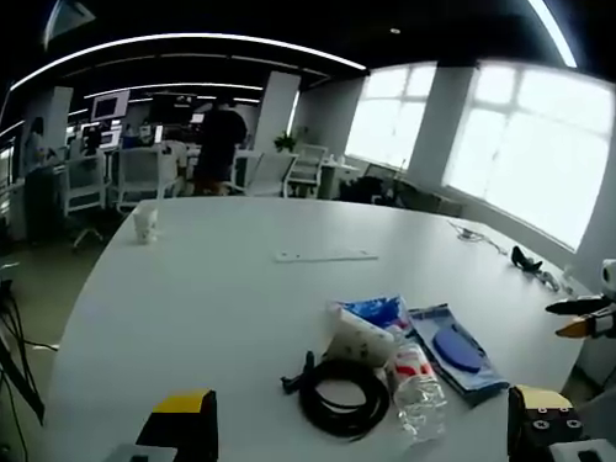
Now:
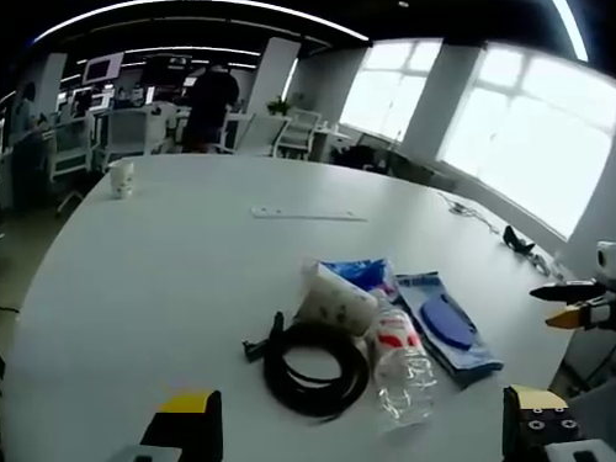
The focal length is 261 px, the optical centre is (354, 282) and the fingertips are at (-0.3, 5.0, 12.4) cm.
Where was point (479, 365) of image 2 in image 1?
[487, 385]
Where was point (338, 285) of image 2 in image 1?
[359, 326]
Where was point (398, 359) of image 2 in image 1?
[413, 385]
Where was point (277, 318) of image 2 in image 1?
[308, 356]
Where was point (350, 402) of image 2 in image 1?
[374, 423]
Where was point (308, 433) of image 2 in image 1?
[338, 452]
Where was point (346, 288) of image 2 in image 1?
[366, 329]
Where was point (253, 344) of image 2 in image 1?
[289, 379]
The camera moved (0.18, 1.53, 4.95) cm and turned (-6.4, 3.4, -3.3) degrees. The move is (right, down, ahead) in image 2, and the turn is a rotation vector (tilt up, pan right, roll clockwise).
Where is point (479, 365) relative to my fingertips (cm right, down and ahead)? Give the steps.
Same point in image 1: (487, 385)
Lens distortion: too large to triangulate
Estimated depth ≈ 30.9 cm
Right of the camera ≈ 16.8 cm
Down from the camera ≈ 11.0 cm
Offset = (right, down, depth) - fingertips = (16.8, 11.0, 30.9) - (-0.3, 5.0, 12.4) = (17.1, 6.0, 18.5) cm
Between the fingers? no
